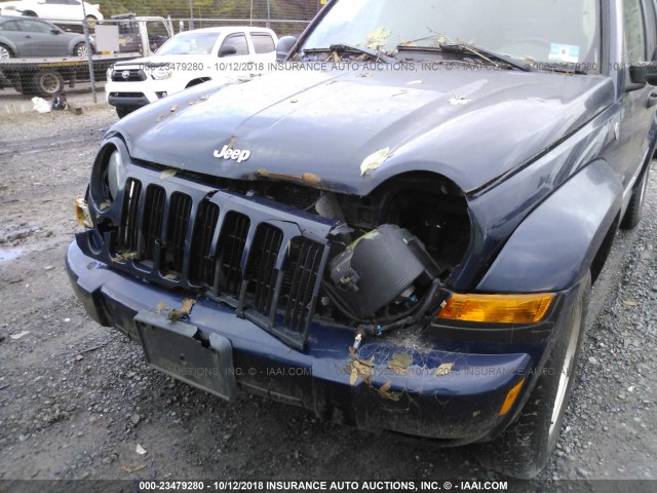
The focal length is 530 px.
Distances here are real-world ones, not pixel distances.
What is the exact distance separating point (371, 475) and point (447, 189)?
4.03ft

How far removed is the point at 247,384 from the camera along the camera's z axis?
1968 mm

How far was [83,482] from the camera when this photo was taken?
7.13 ft

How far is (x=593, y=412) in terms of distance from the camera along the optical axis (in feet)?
8.41

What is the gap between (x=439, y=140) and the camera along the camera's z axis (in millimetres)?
1936

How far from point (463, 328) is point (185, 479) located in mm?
1329

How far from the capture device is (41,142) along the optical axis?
8906 millimetres

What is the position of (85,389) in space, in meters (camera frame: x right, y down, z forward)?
(-1.24, 0.73, 2.72)

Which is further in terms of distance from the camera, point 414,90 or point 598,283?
point 598,283

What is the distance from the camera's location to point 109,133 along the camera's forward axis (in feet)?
8.56

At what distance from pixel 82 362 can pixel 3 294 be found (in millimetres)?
1204

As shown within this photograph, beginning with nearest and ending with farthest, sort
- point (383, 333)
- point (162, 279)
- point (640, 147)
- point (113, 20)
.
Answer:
point (383, 333), point (162, 279), point (640, 147), point (113, 20)

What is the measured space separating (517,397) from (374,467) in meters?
0.79

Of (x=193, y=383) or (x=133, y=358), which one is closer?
(x=193, y=383)

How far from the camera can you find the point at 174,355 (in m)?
2.04

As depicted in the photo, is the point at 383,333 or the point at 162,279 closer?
the point at 383,333

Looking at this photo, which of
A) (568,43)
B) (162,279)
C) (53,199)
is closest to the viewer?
(162,279)

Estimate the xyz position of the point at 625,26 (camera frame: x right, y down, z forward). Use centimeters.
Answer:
(164, -122, 293)

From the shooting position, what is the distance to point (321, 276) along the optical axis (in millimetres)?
1782

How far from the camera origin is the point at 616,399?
2.65m

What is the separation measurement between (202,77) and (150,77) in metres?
1.04

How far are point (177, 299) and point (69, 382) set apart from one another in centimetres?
110

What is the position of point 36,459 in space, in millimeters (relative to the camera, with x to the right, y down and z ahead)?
(-1254, 915, 2281)
